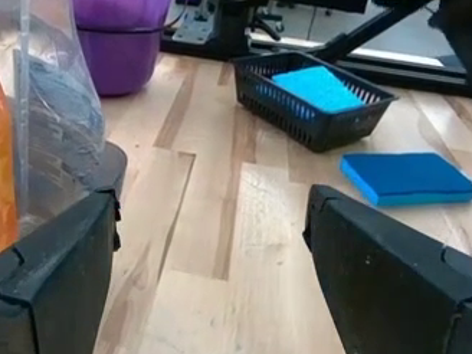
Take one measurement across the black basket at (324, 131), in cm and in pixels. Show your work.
Real span ≈ 16.9 cm
Edges: (234, 63), (371, 132)
Span in pixels = √((371 - 234)² + (132 - 63)²) = 153 px
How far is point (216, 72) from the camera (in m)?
0.653
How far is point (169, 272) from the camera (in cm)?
30.8
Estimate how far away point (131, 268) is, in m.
0.308
